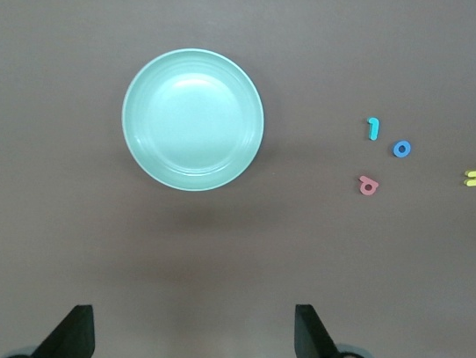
Tell me the horizontal and vertical moves to align the end effector with the green plate @ (x=194, y=120). Use centimeters. left 2.3 centimetres; up 12.3 centimetres
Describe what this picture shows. A mint-green plate and a few small, colorful pieces shaped like letters or numbers lie on a plain grayish-brown surface, with two dark gripper fingers at the bottom edge.
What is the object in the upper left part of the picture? a round mint-green plate
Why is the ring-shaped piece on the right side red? The ring-shaped piece is blue, not red.
